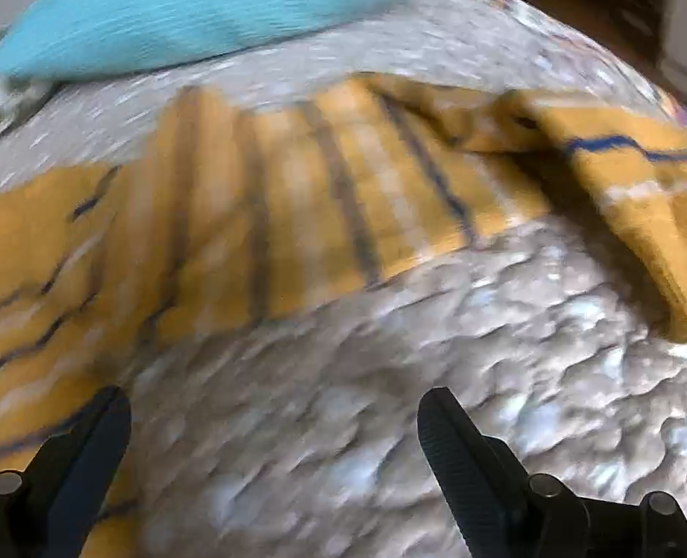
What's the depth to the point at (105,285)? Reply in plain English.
16.7 cm from the camera.
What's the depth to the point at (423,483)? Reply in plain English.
11.3 cm from the camera.
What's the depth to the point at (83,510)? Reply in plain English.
6.8 cm from the camera.
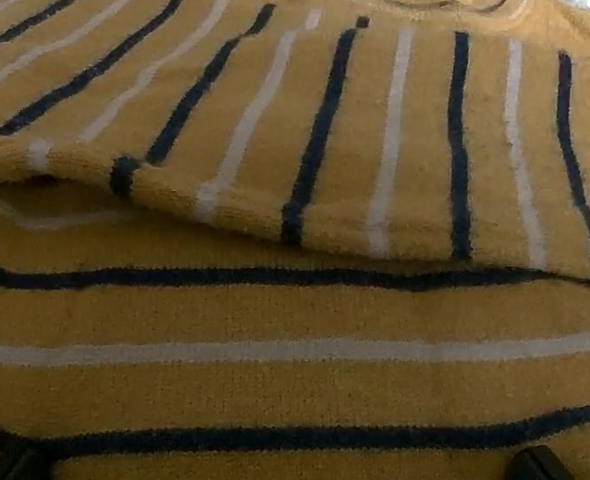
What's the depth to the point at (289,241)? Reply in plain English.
13.2 cm from the camera.
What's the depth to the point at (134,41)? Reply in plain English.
18.8 cm from the camera.
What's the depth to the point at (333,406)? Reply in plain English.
10.6 cm from the camera.
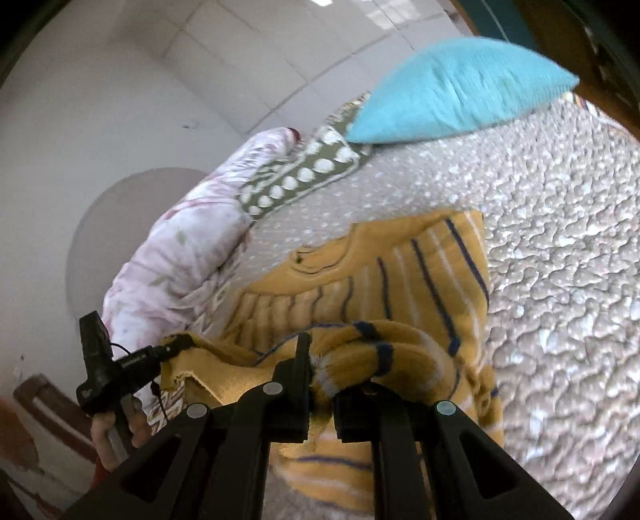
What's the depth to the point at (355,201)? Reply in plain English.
40.4 cm from the camera.
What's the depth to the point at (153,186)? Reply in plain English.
129.1 cm from the camera.
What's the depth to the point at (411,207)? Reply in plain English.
29.5 cm from the camera.
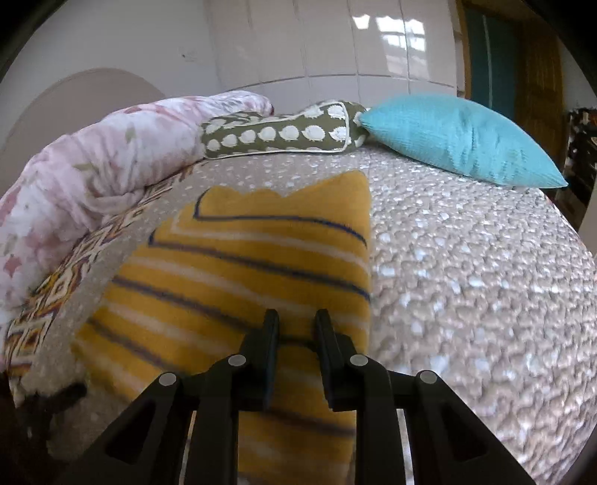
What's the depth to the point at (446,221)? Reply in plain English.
23.8 cm from the camera.
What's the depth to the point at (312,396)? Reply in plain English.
9.2 cm from the camera.
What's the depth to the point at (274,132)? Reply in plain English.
42.7 cm from the camera.
